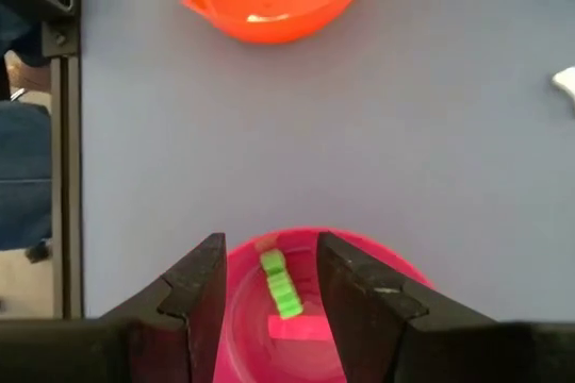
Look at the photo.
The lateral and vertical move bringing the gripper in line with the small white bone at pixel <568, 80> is 14.3 cm to the right and 4.7 cm up.
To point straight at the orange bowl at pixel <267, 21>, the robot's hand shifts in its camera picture up.
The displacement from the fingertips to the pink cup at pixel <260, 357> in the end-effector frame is 0.0 cm to the left, 9.7 cm down and 4.9 cm forward.
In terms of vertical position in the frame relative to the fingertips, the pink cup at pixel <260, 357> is further down.
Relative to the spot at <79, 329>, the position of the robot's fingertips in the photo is higher.
